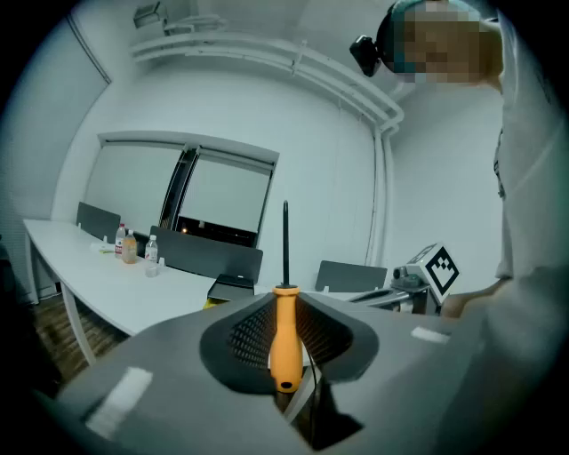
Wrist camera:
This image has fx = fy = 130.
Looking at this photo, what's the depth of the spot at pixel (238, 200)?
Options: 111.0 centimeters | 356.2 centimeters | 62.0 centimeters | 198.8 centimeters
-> 111.0 centimeters
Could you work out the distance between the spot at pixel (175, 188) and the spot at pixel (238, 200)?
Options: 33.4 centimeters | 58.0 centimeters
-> 58.0 centimeters
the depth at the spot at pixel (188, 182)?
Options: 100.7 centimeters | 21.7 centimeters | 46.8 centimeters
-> 100.7 centimeters
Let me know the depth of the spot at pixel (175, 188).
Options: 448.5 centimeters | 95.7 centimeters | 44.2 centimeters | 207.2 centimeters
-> 95.7 centimeters
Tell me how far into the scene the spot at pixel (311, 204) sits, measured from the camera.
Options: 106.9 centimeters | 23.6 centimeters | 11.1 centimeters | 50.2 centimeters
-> 106.9 centimeters
